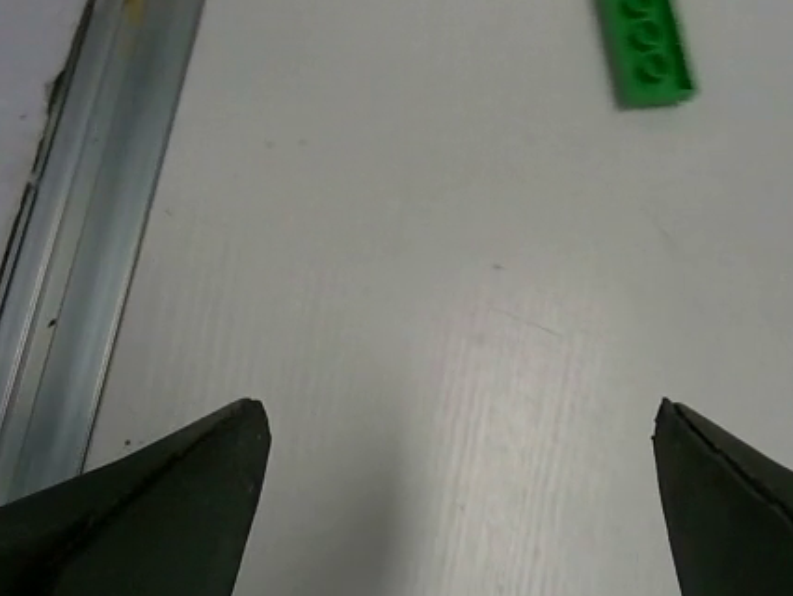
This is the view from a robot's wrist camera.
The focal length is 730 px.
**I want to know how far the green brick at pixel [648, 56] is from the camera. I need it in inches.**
The photo places the green brick at pixel [648, 56] at a depth of 12.7 inches.

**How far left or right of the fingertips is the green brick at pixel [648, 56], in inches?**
The lateral move that lines the hand up with the green brick at pixel [648, 56] is 3.0 inches right.

